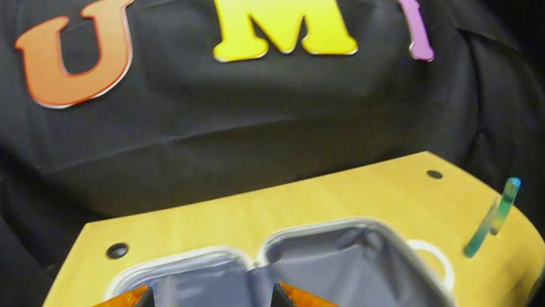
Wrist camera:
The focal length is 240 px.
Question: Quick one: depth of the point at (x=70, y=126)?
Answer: 0.373 m

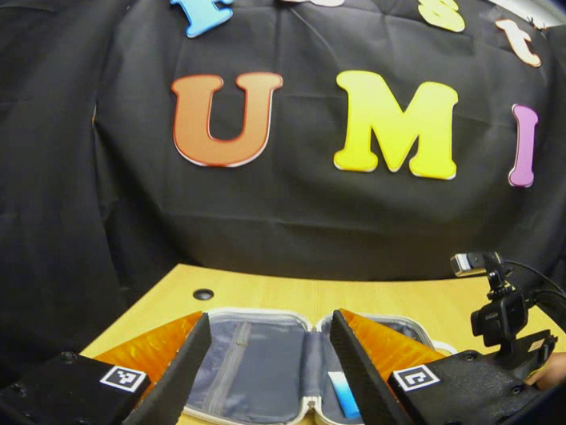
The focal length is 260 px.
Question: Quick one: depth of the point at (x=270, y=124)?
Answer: 0.595 m

